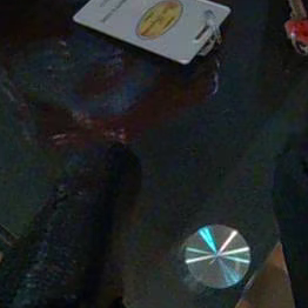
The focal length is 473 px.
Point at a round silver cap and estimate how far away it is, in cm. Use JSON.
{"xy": [215, 257], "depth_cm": 21.6}
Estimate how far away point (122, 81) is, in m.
0.268
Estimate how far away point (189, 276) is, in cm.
21.2
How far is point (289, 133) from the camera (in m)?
0.245
